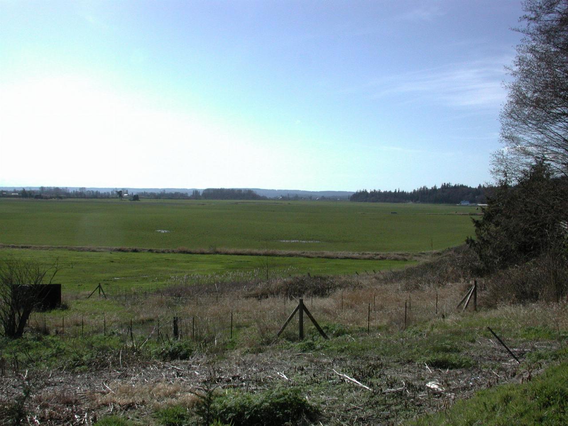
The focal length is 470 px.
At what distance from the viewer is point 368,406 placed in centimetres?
604

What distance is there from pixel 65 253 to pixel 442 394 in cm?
5013

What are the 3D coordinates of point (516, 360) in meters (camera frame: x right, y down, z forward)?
(3.76, 2.39, 7.55)

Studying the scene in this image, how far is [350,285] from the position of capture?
88.1ft

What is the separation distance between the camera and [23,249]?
51.6 metres

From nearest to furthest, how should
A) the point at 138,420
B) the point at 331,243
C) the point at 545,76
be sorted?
the point at 138,420, the point at 545,76, the point at 331,243

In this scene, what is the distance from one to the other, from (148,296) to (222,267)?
16.8m

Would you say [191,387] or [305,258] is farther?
[305,258]

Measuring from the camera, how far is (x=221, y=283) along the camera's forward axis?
3034cm

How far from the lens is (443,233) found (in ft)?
260

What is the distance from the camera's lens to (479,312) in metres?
13.2

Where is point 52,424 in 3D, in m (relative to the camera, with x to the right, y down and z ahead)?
(-2.87, 2.62, 5.79)

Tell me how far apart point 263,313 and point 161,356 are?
20.4 feet

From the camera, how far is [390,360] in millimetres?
8336

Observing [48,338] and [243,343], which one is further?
[48,338]

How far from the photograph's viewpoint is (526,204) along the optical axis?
64.3 feet

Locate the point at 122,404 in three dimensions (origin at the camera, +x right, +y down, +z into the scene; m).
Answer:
(-2.23, 2.64, 6.45)

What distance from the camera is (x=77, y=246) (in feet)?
181

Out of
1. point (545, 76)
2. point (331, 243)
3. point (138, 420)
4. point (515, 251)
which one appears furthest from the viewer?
point (331, 243)

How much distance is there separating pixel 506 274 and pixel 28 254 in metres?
44.8

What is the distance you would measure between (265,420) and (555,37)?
17426 mm

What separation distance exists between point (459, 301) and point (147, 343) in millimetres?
10254

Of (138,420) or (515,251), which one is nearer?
(138,420)
